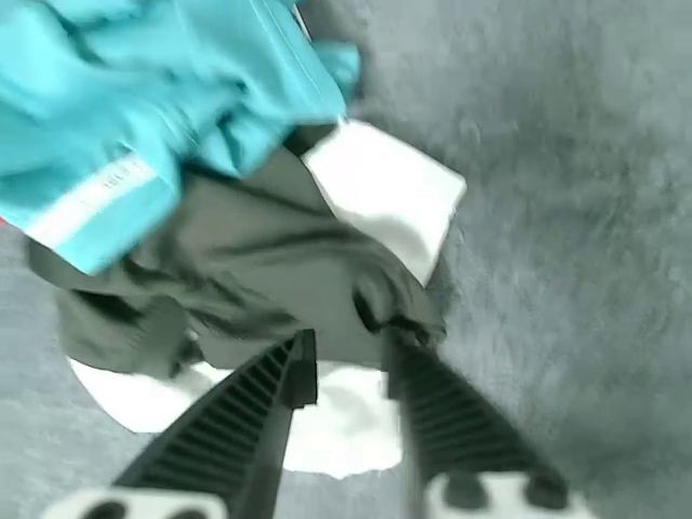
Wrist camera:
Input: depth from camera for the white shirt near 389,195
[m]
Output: Around 0.241 metres
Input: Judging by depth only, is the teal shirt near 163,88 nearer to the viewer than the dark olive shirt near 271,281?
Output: Yes
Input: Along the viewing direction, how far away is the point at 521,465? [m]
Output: Around 0.082 metres
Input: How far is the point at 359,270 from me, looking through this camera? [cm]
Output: Around 20.3 centimetres
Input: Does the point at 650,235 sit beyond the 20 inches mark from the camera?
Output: No
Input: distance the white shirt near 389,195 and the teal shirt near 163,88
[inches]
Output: Around 4.4 inches
